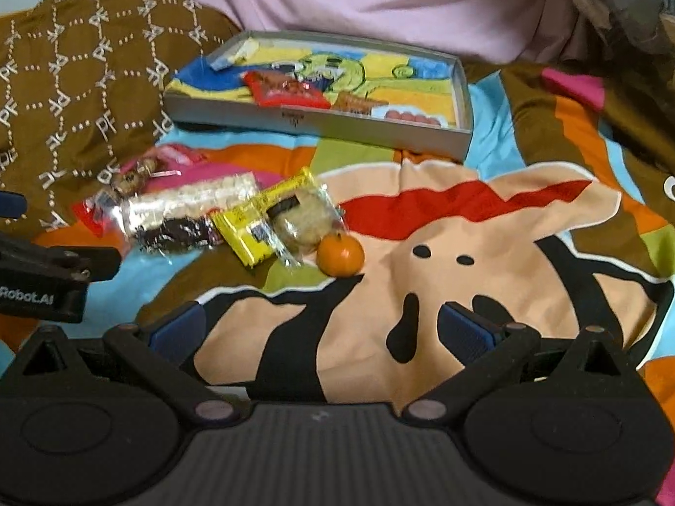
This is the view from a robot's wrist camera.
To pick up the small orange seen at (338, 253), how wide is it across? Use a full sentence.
The true width of the small orange seen at (338, 253) is 0.037m.

